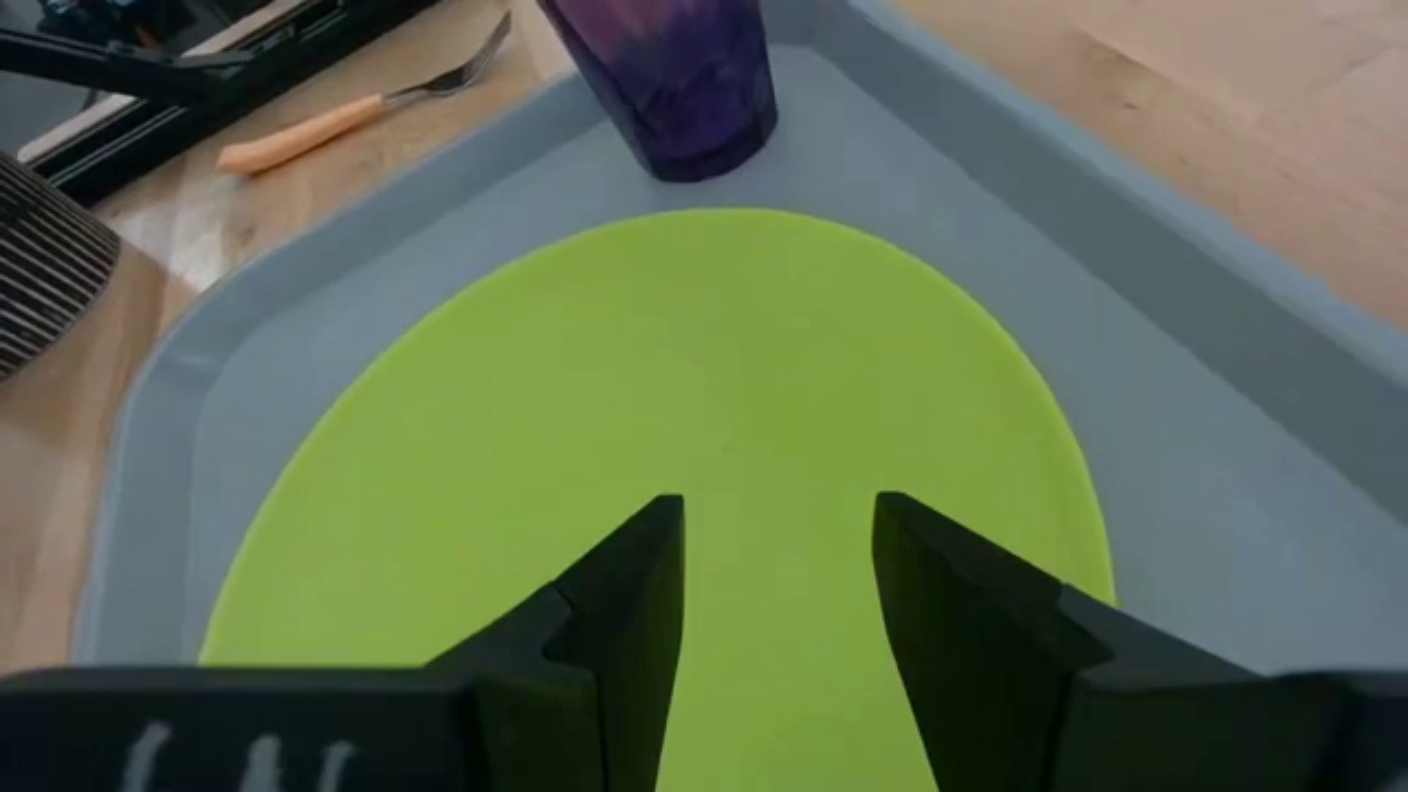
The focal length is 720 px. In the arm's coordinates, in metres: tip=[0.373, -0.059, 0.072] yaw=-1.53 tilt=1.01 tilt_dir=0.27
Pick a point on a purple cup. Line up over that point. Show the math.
Purple cup: at (667, 53)
Going straight down, the gripper lands at: (863, 655)
Error right in the picture ≈ -0.036 m
Error up in the picture ≈ 0.197 m
Picture right, in the arm's axes = (cos(yaw), sin(yaw)) = (cos(-1.53), sin(-1.53)) = (0.041, -0.999)
Picture up, in the arm's axes = (-sin(yaw), cos(yaw)) = (0.999, 0.041)
Move = error right × picture right + error up × picture up = -0.036 × (0.041, -0.999) + 0.197 × (0.999, 0.041) = (0.195, 0.044) m
Goal = tip + move = (0.373, -0.059) + (0.195, 0.044) = (0.568, -0.015) m
Distance to move = √(0.195² + 0.044²) = 0.200 m
Already lined up (within 0.02 m)? 0.200 ≥ 0.02, so no
